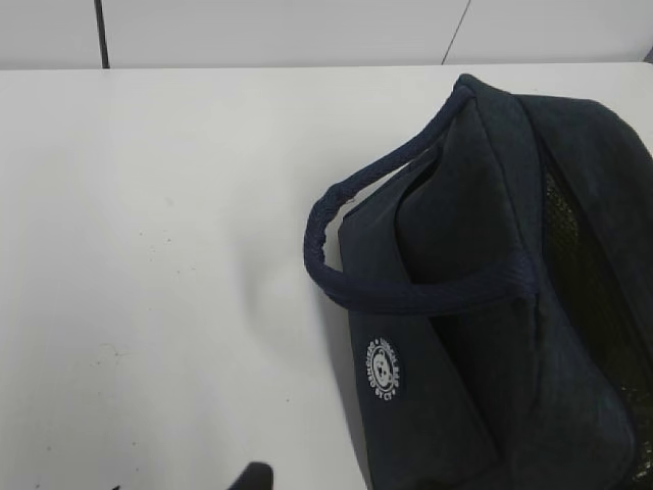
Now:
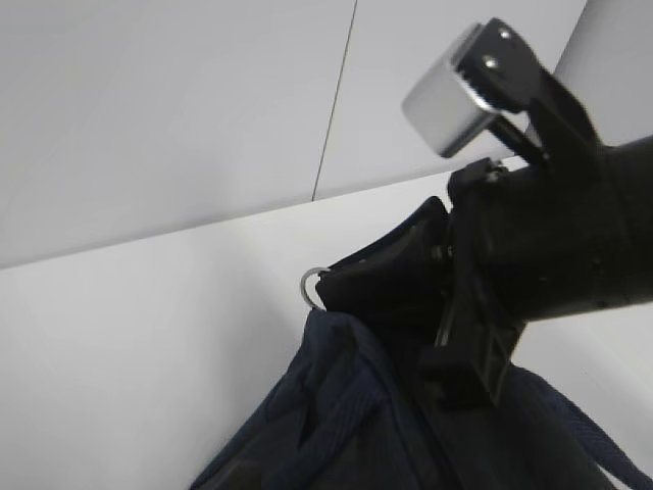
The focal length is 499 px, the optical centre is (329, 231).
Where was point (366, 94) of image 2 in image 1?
out of view
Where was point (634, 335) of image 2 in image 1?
out of view
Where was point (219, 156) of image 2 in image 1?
out of view
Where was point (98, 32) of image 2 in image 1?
out of view
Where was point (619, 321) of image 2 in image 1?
out of view
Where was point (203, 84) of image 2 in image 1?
out of view
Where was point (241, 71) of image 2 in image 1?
out of view
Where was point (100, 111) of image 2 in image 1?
out of view
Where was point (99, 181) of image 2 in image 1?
out of view
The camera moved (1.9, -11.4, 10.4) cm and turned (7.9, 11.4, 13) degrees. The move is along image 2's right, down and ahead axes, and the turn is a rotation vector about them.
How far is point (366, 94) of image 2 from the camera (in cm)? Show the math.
Same point in image 1: out of view, so can't triangulate
Estimated depth ≈ 58.5 cm
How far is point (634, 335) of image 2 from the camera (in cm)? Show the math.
Same point in image 1: out of view, so can't triangulate
Estimated depth ≈ 52.1 cm
